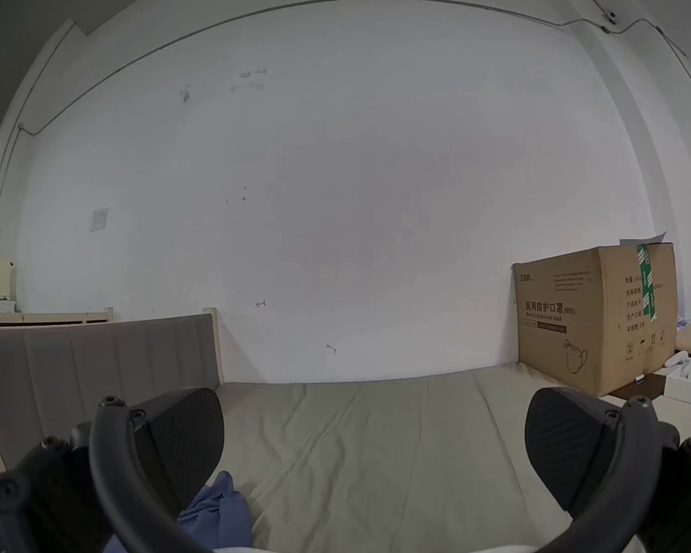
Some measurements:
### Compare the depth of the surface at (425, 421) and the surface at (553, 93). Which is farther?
The surface at (553, 93)

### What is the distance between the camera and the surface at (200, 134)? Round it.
1.4 m

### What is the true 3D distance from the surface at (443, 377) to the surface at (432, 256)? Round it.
0.6 m

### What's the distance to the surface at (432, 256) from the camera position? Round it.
1.2 m

